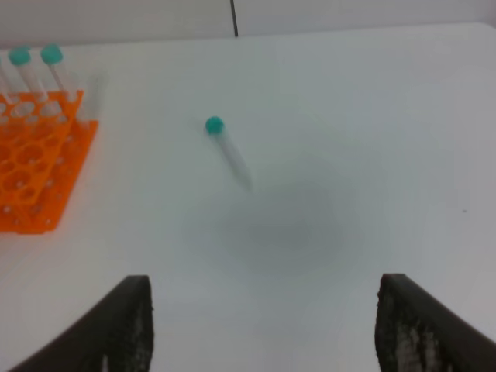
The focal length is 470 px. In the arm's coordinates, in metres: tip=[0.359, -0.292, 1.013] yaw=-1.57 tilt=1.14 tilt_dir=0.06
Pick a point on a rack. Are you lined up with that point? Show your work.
Rack: pixel (35, 174)
Going straight down, the gripper lands: below the picture
Error right in the picture ≈ -0.231 m
Error up in the picture ≈ 0.272 m
Picture right, in the arm's axes = (cos(yaw), sin(yaw)) = (cos(-1.57), sin(-1.57)) = (0.001, -1.000)
Picture up, in the arm's axes = (-sin(yaw), cos(yaw)) = (1.000, 0.001)
Move = error right × picture right + error up × picture up = -0.231 × (0.001, -1.000) + 0.272 × (1.000, 0.001) = (0.272, 0.231) m
Target = tip + move = (0.359, -0.292) + (0.272, 0.231) = (0.631, -0.061) m
Length of the move = √(0.272² + 0.231²) = 0.357 m
Lined up (within 0.02 m)? 0.357 ≥ 0.02, so no
